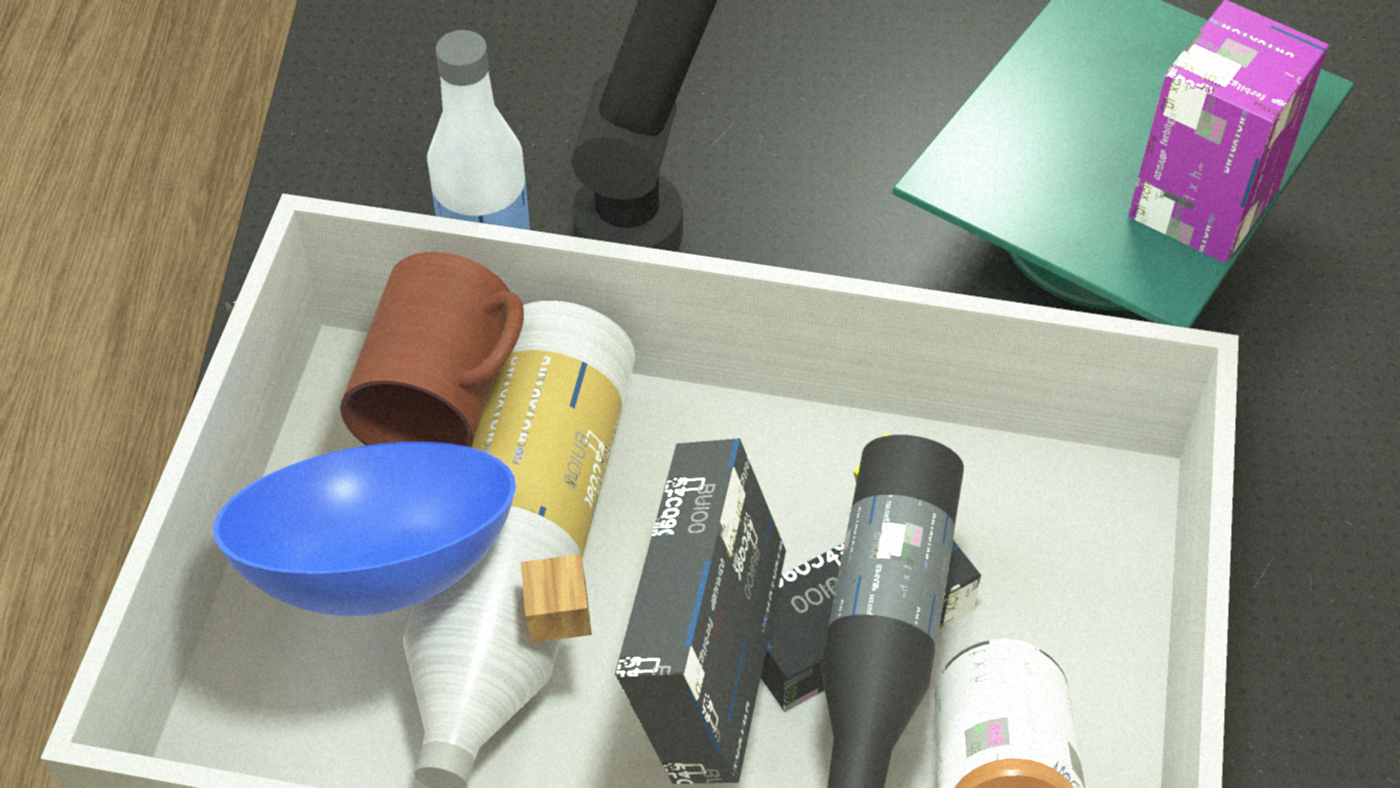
As the crow flies, the cube @ (556, 598) to the box @ (1225, 129) is 48 centimetres.
As the crow flies, the bowl @ (367, 525) to the mug @ (431, 350) is 11 centimetres.
As the crow flies, the spot at (625, 704) to the spot at (829, 683) is 16 centimetres.
As the crow flies, the spot at (94, 591) to the spot at (90, 371) is 30 centimetres.
